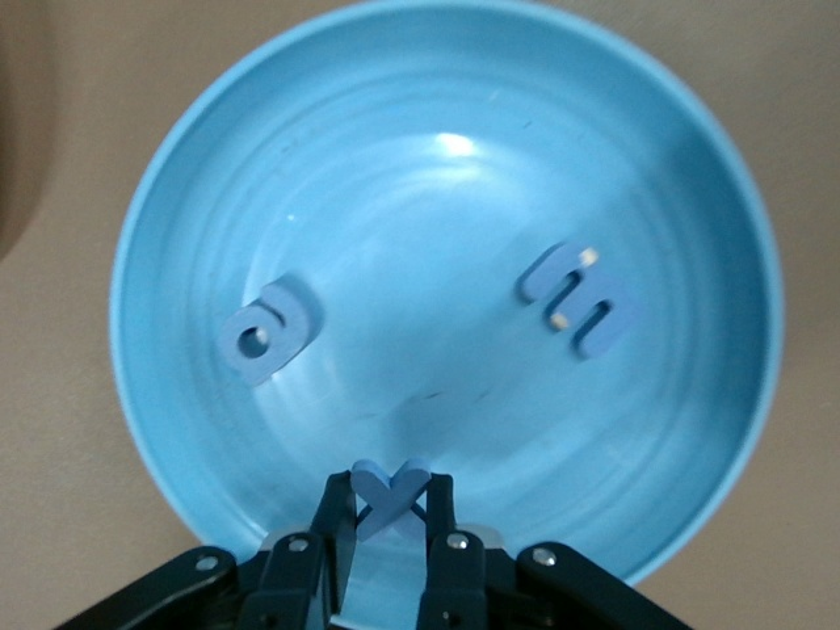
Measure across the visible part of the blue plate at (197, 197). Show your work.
Actual size ~ 19.4 cm
Opposite edges: (116, 262), (781, 307)
Apparent size = sqrt((781 - 116)**2 + (307 - 262)**2) = 667 px
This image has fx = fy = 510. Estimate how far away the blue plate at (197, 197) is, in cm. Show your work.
Depth = focal length * actual size / apparent size = 510 * 19.4 / 667 = 14.8 cm
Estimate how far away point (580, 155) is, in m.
0.157
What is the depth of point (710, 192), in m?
0.146
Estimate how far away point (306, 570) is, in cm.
10.6
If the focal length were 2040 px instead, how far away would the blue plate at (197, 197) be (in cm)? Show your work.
Depth = focal length * actual size / apparent size = 2040 * 19.4 / 667 = 59.3 cm
